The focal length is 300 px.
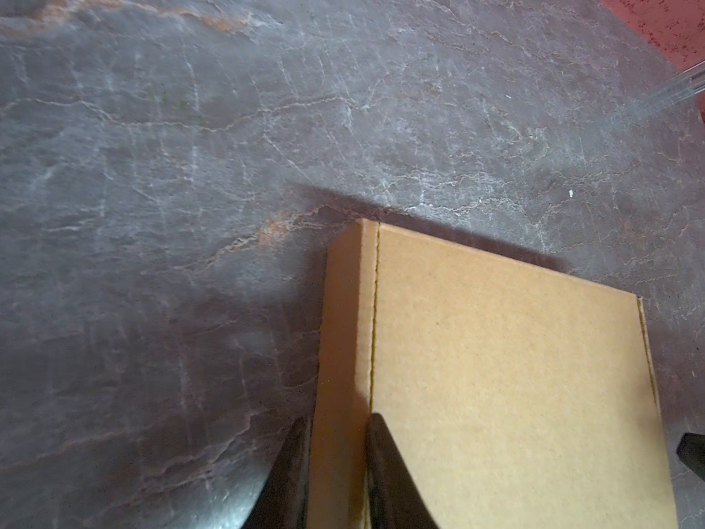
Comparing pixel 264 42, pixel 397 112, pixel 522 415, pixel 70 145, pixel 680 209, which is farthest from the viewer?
pixel 680 209

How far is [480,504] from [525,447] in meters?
0.031

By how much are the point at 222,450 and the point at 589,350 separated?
7.13 inches

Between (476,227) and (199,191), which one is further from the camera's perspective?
(476,227)

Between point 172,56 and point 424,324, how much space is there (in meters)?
0.152

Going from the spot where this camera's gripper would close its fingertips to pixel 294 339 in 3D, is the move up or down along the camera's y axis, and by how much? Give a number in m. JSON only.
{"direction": "up", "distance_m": 0.019}

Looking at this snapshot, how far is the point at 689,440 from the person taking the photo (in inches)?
7.63

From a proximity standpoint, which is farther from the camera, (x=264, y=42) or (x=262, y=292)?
(x=264, y=42)

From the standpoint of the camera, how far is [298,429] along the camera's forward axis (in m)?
0.086

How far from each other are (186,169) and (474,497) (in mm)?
163

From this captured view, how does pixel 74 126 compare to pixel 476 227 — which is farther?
pixel 476 227

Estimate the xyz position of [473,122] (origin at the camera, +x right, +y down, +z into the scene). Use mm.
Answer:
(89, -99, 225)

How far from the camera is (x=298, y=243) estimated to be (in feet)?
0.462

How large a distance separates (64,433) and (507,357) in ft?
0.539

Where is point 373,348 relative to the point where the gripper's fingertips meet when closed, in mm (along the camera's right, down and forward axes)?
(13, -23, 10)

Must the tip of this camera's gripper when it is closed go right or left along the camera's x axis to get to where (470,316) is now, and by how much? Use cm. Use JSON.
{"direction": "right", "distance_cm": 5.5}

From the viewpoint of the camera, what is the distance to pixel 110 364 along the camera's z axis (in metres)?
0.099

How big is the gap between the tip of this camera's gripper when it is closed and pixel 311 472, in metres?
0.031

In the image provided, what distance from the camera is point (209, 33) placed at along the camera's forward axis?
0.138 metres

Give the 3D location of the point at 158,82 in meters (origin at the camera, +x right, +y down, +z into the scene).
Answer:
(-0.083, -0.073, 0.123)

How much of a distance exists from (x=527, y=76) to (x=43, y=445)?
0.380m

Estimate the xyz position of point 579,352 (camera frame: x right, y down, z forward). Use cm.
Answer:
(11.4, 4.2, 15.7)

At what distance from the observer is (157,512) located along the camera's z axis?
0.098 meters

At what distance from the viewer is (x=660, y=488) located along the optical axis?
6.54 inches

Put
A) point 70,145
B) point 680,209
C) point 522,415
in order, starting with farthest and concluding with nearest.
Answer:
1. point 680,209
2. point 522,415
3. point 70,145

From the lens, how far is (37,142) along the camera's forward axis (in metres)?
0.099

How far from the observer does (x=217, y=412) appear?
112 millimetres
